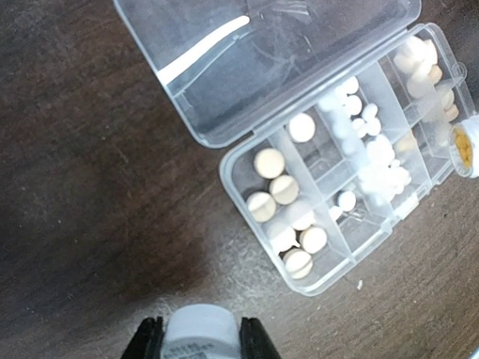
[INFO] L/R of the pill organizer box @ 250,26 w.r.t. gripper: Right.
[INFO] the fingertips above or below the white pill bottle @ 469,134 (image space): Below.
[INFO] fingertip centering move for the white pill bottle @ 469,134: Right: 0.11 meters, then up: 0.06 meters.
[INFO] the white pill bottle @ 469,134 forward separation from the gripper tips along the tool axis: 0.03 meters.
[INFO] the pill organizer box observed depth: 0.12 meters.
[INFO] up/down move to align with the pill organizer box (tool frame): Up: 0.09 meters.
